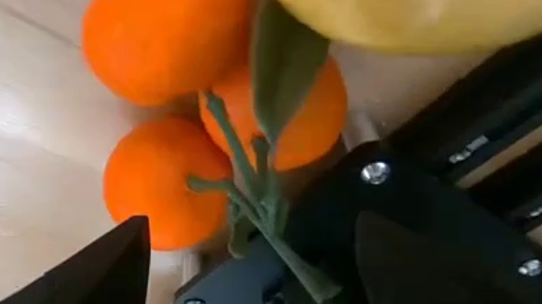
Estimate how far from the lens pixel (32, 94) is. 14.6 centimeters
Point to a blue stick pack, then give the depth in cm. not in view
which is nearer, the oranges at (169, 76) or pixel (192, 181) the oranges at (169, 76)
